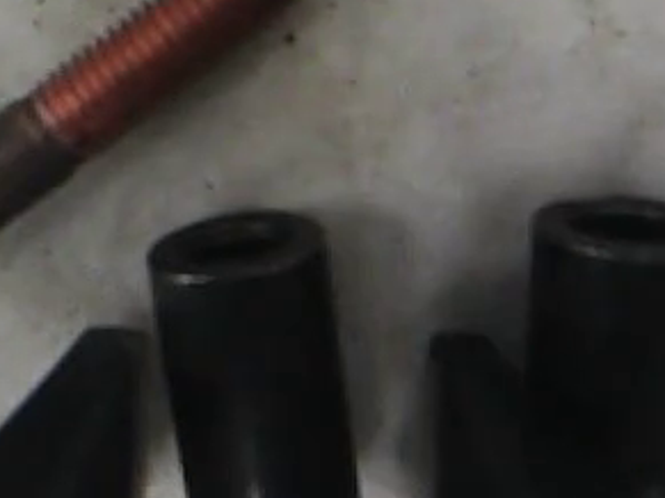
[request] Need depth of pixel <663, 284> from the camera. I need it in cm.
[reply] 10.2 centimeters
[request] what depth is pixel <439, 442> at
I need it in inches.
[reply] 4.8 inches
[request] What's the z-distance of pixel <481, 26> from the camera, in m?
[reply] 0.111 meters
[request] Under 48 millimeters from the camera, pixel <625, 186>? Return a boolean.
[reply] false
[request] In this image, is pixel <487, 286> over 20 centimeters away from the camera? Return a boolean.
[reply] false
